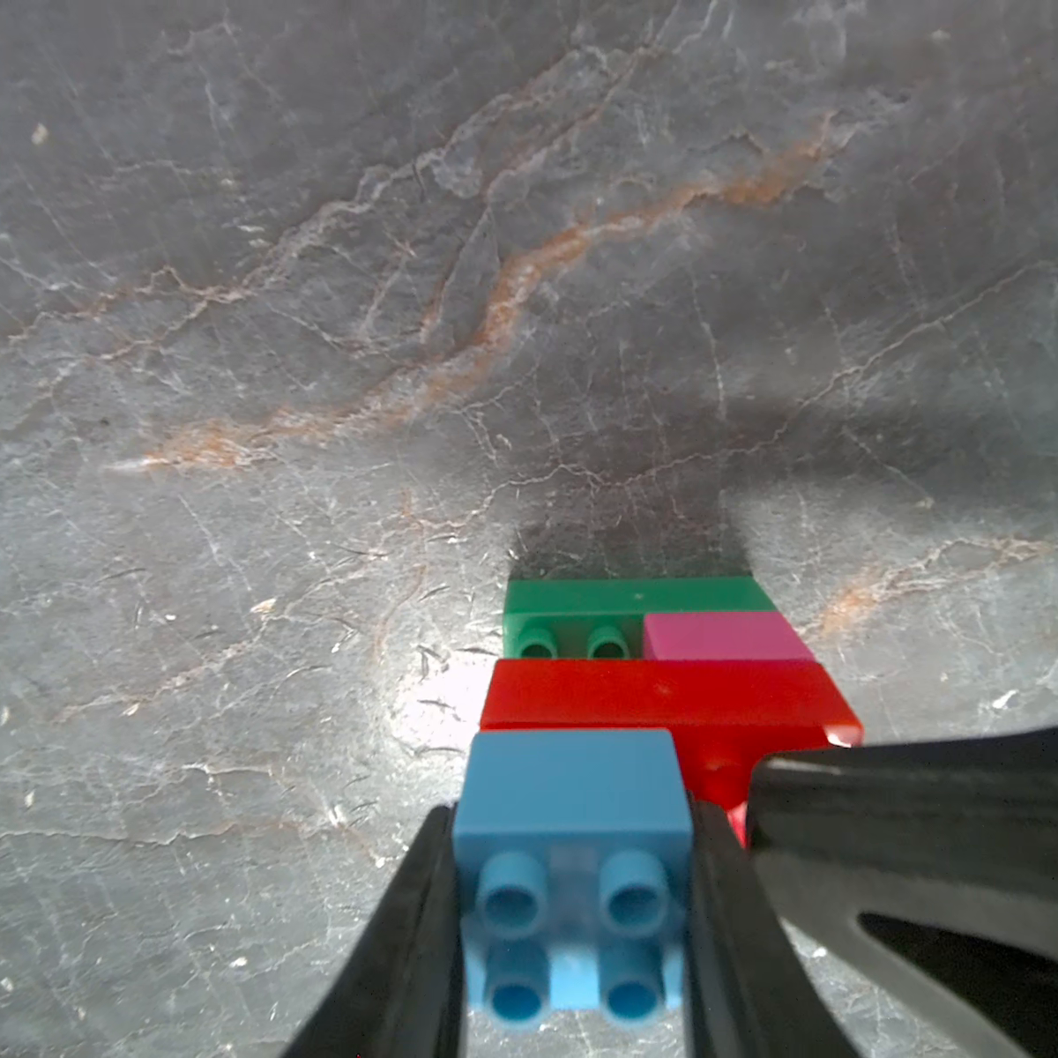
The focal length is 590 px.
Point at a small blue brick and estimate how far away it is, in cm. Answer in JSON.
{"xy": [572, 824], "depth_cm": 7.8}
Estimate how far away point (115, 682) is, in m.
0.15
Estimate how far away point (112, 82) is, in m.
0.12
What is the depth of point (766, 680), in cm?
11.0
